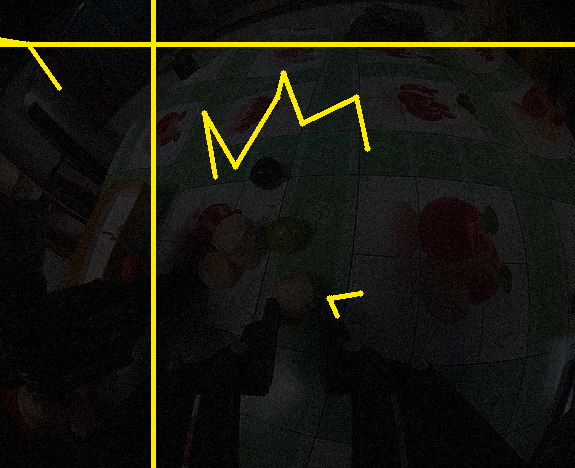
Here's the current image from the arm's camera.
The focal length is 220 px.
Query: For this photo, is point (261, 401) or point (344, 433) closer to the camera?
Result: Point (344, 433) is closer to the camera.
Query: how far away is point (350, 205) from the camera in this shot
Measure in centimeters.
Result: Around 16.0 cm.
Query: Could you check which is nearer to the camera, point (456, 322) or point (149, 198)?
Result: Looks like point (456, 322).
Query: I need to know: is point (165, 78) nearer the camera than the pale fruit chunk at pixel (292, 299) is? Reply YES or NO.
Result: NO
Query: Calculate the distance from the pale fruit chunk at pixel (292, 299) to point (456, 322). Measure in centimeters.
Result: I get 10.5 cm.
